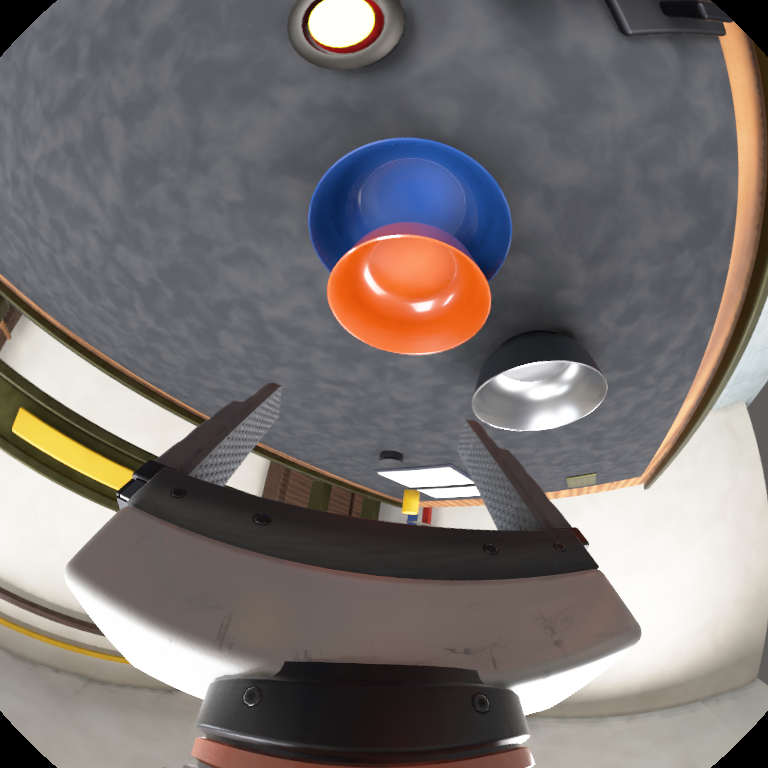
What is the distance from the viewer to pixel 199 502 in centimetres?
6.2

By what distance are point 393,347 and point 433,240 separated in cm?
11.0

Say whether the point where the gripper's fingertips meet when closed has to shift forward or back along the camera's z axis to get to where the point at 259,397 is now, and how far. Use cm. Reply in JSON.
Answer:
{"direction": "back", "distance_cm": 4.0}

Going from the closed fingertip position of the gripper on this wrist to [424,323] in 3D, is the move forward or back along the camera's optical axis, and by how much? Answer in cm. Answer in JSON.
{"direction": "forward", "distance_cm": 5.0}

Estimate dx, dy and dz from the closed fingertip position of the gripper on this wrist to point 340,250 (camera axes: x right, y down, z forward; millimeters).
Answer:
(-31, -144, 46)

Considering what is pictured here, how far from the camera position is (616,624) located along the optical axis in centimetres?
3.9

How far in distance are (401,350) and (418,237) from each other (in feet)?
0.363

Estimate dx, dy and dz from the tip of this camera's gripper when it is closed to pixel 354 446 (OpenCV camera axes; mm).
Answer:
(-75, 152, 634)

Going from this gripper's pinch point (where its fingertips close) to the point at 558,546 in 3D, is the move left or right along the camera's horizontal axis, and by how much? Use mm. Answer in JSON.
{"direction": "right", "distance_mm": 59}

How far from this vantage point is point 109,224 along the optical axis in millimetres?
251

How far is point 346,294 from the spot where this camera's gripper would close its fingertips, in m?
0.098

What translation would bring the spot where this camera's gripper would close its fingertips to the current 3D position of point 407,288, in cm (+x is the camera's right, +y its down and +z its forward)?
(2.8, -10.4, 3.9)

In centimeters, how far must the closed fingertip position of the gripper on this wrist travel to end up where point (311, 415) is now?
51.0

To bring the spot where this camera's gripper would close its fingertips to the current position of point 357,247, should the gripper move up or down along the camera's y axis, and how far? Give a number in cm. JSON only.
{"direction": "up", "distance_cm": 10.5}

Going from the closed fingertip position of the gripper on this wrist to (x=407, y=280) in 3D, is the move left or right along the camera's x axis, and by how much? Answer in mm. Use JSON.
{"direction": "right", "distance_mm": 28}

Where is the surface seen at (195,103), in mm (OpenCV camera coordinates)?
(-167, -248, 148)

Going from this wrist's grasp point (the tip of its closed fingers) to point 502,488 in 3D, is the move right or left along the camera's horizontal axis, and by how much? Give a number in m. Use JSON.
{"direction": "right", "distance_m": 0.066}

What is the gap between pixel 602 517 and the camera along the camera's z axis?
7.013 ft

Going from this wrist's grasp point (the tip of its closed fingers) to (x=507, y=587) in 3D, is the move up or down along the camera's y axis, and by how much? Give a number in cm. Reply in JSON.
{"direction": "down", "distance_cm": 2.2}

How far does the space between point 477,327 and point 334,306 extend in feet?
0.349
